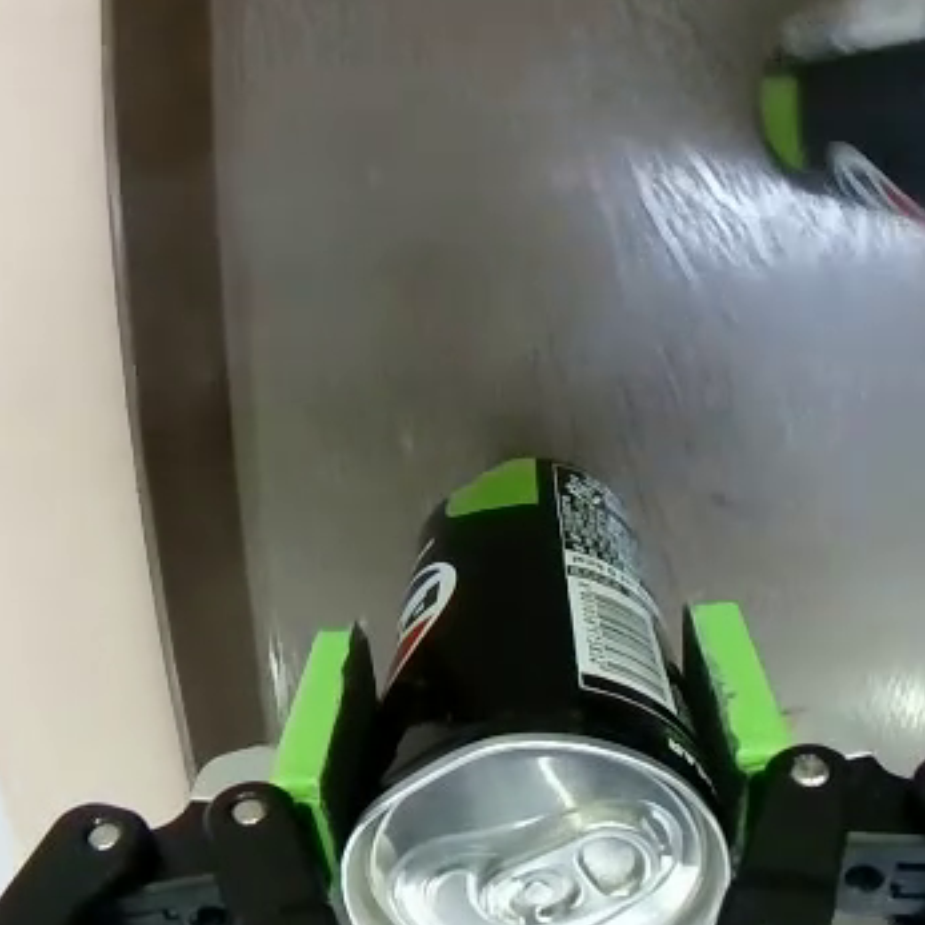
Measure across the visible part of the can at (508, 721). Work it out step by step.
Real size ≈ 4.1 cm
Endpoints: (378, 726), (688, 716)
Size in pixels = √((688 − 378)² + (726 − 716)²) = 310 px
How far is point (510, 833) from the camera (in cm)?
10.6
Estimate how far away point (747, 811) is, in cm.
10.0
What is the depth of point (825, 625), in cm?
26.5
